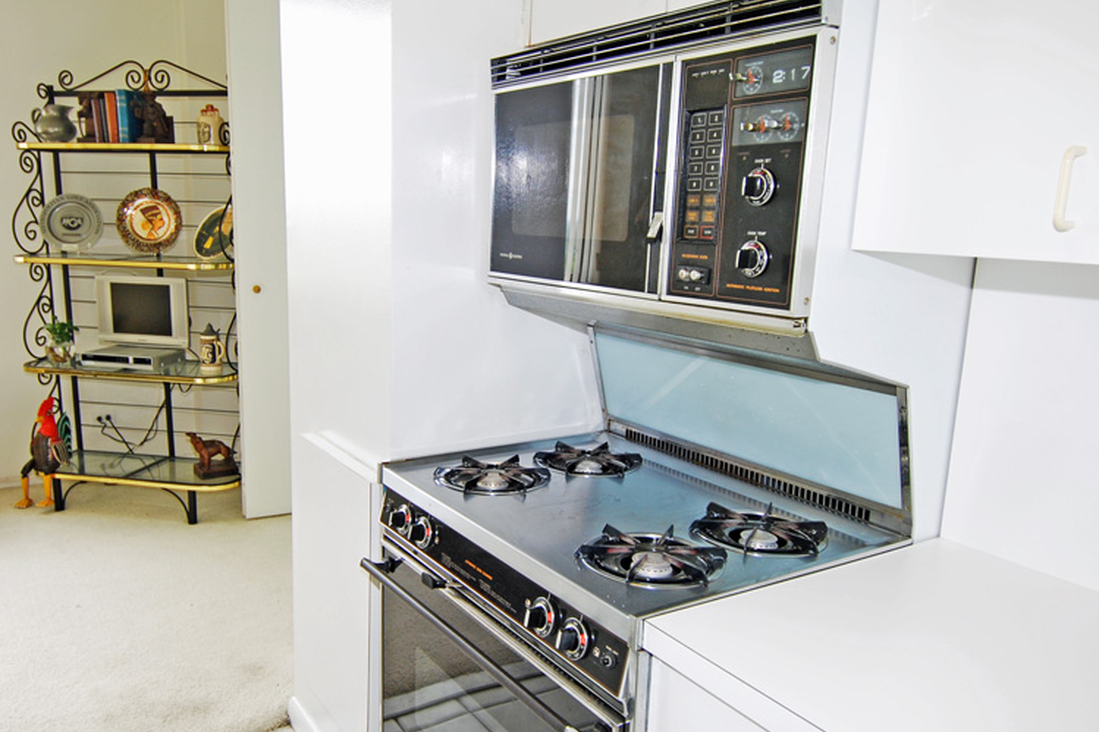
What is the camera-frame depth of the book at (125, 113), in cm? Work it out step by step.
Edge pixels: (122, 89), (126, 143)
Real size across the line of sight ~ 26.4 cm
Apparent size = sqrt((126 - 122)**2 + (143 - 89)**2) = 54 px
Focal length ~ 820 px
Distance from the camera = focal length * real size / apparent size = 820 * 26.4 / 54 = 400.9 cm
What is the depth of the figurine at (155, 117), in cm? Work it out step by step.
Edge pixels: (152, 91), (152, 144)
Real size across the line of sight ~ 23.2 cm
Apparent size = 144 - 91 = 53 px
Distance from the camera = focal length * real size / apparent size = 820 * 23.2 / 53 = 358.9 cm
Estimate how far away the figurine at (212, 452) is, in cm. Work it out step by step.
Edge pixels: (185, 432), (238, 474)
Real size across the line of sight ~ 32.4 cm
Apparent size = sqrt((238 - 185)**2 + (474 - 432)**2) = 68 px
Distance from the camera = focal length * real size / apparent size = 820 * 32.4 / 68 = 390.7 cm
